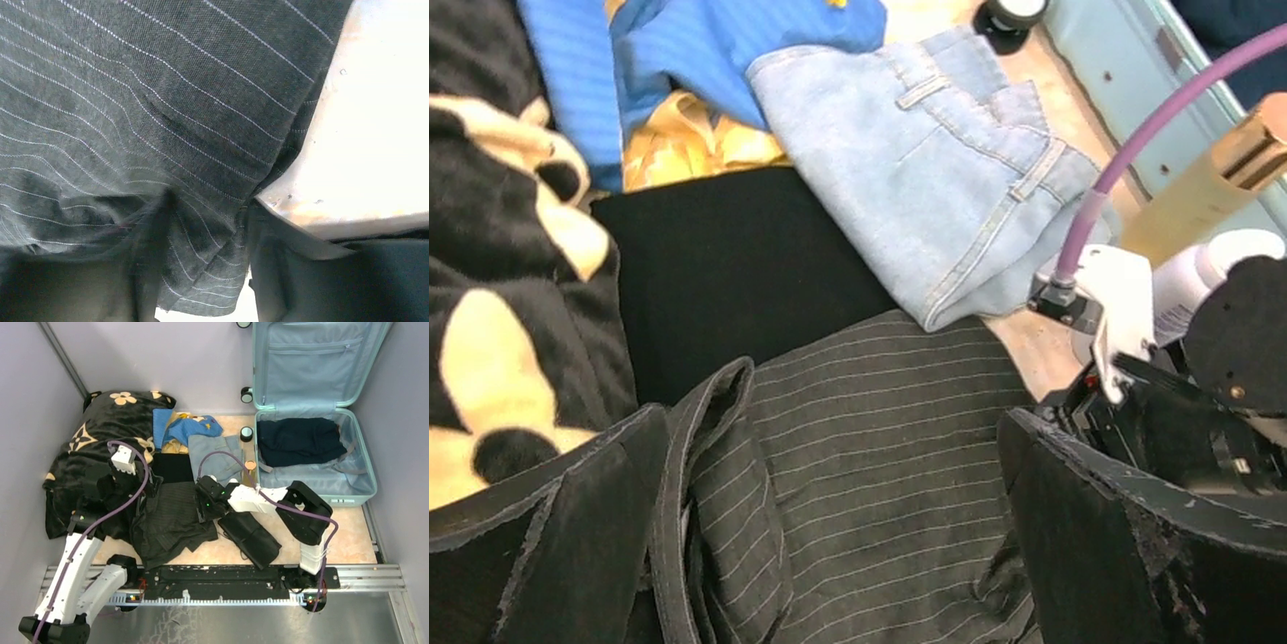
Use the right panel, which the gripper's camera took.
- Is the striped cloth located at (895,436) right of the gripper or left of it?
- Right for the striped cloth located at (895,436).
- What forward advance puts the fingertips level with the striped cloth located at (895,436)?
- The striped cloth located at (895,436) is 10.2 centimeters ahead.
